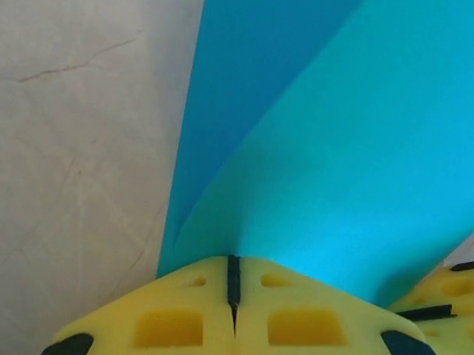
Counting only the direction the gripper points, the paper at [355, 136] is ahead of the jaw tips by 19 millimetres.
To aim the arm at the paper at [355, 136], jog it 27 millimetres right and 23 millimetres up.
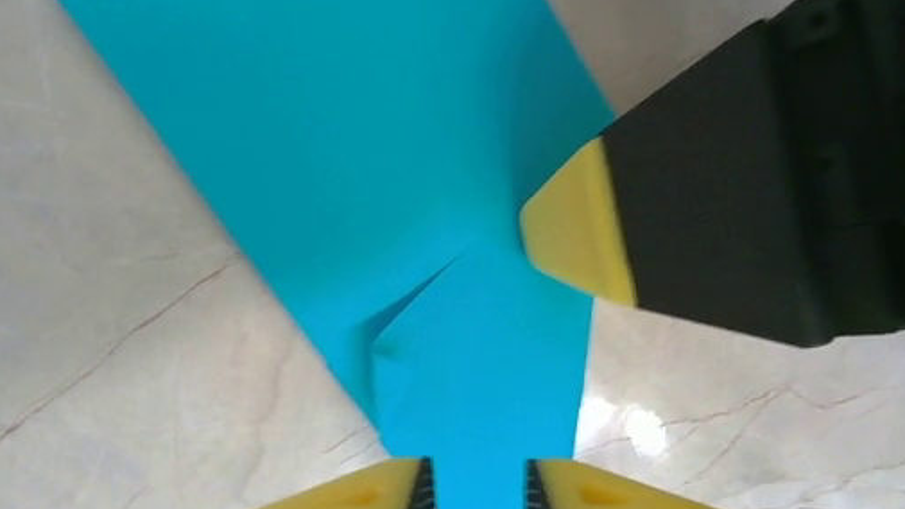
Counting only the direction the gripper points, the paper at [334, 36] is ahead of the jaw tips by 95 millimetres.
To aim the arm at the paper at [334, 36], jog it 32 millimetres left and 41 millimetres up.
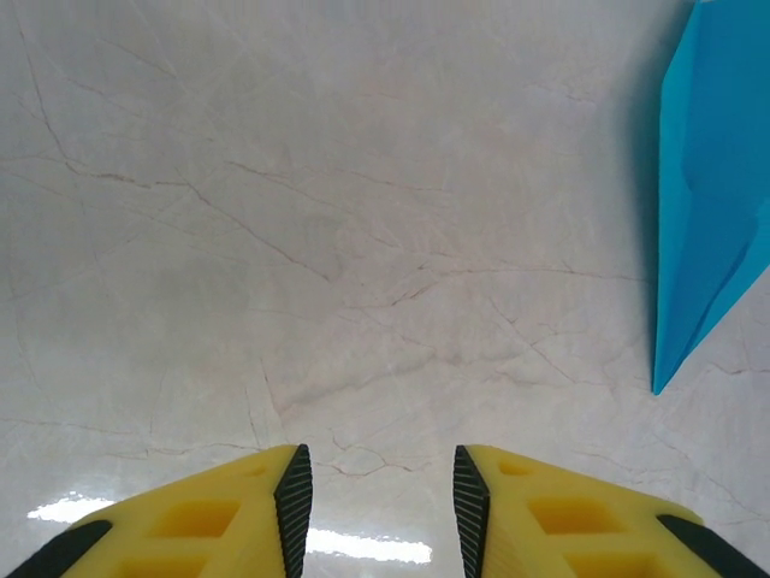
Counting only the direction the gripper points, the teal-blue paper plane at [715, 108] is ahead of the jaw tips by 171 millimetres.
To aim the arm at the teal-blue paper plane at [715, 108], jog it 161 millimetres right and 52 millimetres up.
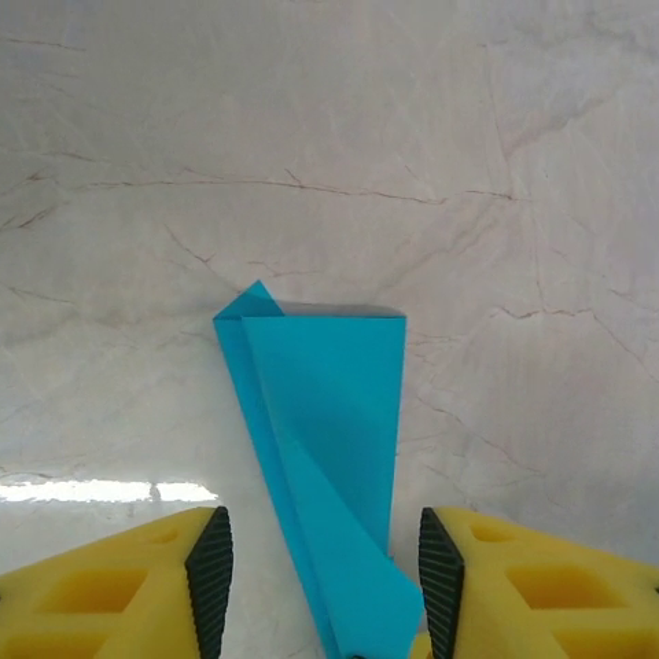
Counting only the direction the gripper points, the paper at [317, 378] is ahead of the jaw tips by 94 millimetres.
